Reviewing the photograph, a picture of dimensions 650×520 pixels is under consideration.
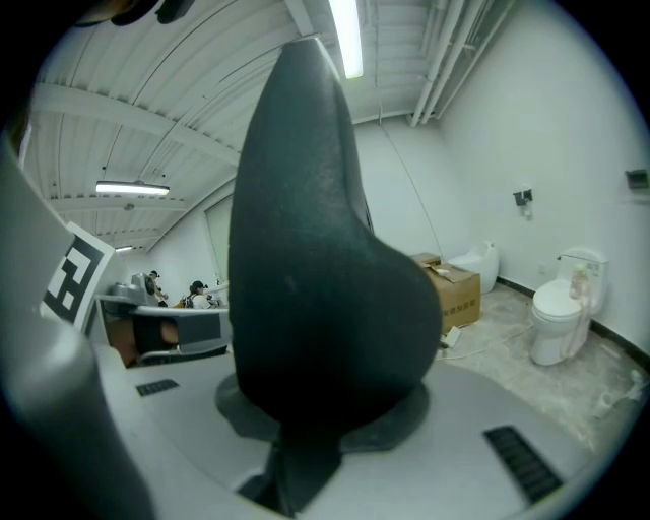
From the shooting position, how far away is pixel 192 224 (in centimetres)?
287.8

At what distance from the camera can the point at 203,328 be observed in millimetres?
78

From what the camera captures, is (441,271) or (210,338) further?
(441,271)

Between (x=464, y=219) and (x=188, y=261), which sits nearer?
(x=464, y=219)

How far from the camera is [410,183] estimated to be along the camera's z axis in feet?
6.218

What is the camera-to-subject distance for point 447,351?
863 millimetres

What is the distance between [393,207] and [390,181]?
1.292 ft

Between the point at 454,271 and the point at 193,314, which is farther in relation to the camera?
the point at 454,271

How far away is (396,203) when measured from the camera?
2004 millimetres

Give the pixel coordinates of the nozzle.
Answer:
[326, 263]

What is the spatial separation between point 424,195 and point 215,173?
3.523m

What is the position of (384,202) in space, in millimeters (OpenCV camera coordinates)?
(835, -848, 2047)

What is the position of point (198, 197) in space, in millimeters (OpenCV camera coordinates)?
(-2721, -1361, 2556)

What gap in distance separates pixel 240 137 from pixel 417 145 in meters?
2.643

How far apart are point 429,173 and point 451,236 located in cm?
96.9

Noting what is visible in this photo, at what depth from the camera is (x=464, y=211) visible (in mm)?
1704

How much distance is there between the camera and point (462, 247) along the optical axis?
5.881 feet

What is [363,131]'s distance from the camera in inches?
76.25
